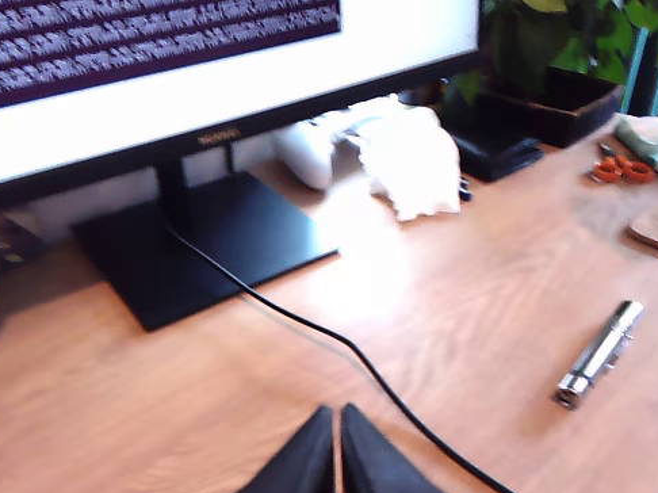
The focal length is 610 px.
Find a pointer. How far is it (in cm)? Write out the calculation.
Pixel: (601, 352)
Edges: (588, 344), (614, 365)
Size in the image = √((614 - 588)² + (365 - 344)²) = 33 px
True size ≈ 2.3 cm
Depth = focal length × true size / size in the image = 610 × 2.3 / 33 = 42.5 cm
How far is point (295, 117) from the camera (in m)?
0.48
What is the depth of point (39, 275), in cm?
51.6
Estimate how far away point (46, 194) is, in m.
0.40
